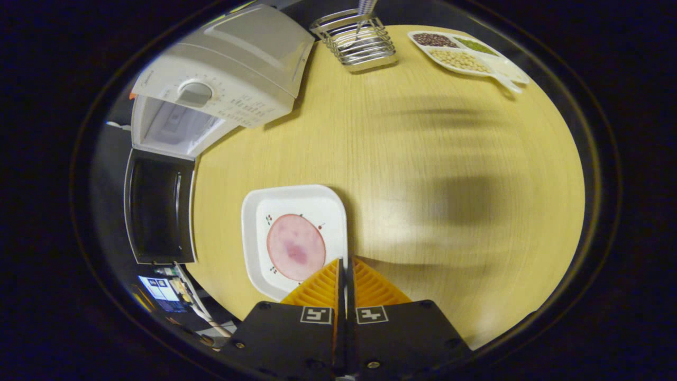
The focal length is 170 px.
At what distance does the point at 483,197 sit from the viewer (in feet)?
0.336

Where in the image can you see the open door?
(157, 211)

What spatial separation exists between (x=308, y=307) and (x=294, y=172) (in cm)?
15.5

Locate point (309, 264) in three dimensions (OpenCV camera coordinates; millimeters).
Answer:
(-32, 81, 159)

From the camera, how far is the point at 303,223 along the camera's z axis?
16.6 centimetres

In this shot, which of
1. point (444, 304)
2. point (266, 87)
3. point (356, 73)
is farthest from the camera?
point (356, 73)

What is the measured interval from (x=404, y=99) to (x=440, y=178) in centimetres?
9.7

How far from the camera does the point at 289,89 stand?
0.556ft

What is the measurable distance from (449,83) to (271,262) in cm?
31.8

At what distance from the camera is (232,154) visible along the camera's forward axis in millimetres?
265

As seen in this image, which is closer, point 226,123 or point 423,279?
point 423,279

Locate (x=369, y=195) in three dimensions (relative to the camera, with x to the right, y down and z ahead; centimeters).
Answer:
(2.5, 0.2, 14.6)

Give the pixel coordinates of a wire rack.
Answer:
[354, 37]

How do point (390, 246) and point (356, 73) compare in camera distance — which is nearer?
point (390, 246)

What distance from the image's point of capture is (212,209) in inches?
11.28

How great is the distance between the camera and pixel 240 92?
0.119m

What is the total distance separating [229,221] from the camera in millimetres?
247

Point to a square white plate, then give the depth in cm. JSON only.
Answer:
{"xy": [264, 198], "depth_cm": 19.4}

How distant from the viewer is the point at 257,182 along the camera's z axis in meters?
0.217

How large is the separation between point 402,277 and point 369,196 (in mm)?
88
